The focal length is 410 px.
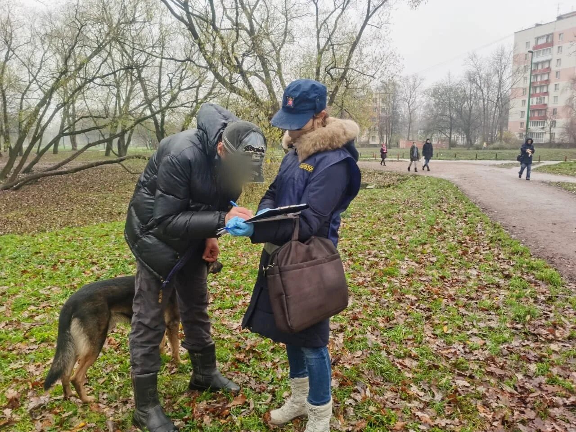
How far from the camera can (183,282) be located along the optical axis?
3186 mm

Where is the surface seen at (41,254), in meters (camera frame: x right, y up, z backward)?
(-4.97, -0.79, -8.23)

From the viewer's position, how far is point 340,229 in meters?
10.0

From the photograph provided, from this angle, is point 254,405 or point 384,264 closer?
point 254,405

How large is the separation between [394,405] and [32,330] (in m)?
4.10

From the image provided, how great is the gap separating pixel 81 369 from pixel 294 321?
2108mm

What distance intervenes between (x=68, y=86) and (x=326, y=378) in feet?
63.7

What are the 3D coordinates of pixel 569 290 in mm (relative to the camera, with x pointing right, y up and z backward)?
(3929, -1041, -5703)

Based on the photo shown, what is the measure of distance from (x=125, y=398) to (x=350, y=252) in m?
5.21

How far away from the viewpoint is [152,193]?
2.81 m

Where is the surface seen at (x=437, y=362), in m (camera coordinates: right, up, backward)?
(1.49, -1.46, -4.05)

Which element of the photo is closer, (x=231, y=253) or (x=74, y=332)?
(x=74, y=332)

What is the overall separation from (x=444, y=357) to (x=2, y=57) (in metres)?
26.5

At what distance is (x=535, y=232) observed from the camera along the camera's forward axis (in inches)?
346

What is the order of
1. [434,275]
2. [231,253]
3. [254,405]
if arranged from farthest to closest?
[231,253]
[434,275]
[254,405]

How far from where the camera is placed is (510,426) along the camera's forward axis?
3.13m

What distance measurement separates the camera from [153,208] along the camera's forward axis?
2732 mm

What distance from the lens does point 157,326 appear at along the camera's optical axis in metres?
2.91

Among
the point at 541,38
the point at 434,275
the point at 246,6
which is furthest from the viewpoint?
the point at 541,38

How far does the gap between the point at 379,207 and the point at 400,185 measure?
5.74 metres

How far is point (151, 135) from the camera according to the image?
39438 millimetres

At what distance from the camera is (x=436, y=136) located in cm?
7256

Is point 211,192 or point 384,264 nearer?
point 211,192
